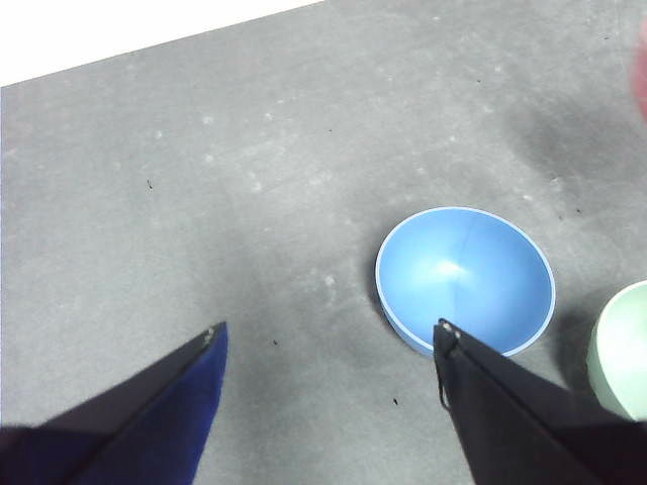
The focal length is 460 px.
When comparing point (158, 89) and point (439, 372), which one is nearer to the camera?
point (439, 372)

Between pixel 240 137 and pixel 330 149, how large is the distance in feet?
0.40

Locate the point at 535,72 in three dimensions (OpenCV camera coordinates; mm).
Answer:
(291, -244, 659)

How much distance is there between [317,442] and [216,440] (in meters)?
0.09

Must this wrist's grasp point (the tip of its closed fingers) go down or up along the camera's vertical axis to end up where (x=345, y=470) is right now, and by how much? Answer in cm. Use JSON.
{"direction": "down", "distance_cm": 16.1}

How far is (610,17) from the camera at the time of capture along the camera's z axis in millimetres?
728

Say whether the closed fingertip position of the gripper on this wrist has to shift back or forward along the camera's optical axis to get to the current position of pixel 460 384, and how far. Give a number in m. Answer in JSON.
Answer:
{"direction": "back", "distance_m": 0.022}

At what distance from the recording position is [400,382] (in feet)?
1.37

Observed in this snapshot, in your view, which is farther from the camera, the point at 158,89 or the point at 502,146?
the point at 158,89

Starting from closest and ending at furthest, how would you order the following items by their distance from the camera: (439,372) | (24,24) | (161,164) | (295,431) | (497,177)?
(439,372)
(295,431)
(497,177)
(161,164)
(24,24)

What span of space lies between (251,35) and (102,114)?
0.26m

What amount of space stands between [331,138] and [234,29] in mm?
304

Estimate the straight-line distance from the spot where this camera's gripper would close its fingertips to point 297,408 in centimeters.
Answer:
30.4

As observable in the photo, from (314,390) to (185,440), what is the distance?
12.96 inches

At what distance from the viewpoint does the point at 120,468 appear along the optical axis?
0.08 metres

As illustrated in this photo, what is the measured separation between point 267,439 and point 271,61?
1.776ft

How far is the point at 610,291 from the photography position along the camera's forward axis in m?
0.46

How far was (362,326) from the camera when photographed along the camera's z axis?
45.0cm

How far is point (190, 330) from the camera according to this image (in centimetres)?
45.5

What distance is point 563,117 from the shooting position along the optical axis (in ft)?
1.98

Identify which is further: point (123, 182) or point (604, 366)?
point (123, 182)

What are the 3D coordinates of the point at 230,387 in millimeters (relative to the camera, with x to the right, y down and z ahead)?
(-92, 132, 422)

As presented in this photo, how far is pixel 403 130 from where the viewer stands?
0.60 m

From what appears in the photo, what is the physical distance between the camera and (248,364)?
1.424 feet

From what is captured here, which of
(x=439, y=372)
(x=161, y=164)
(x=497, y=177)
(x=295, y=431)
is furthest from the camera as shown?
(x=161, y=164)

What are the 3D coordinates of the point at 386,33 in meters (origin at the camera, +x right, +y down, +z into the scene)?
(0.088, -0.332, 0.729)

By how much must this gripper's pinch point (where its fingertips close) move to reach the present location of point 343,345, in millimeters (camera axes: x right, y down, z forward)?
(12, 71, 308)
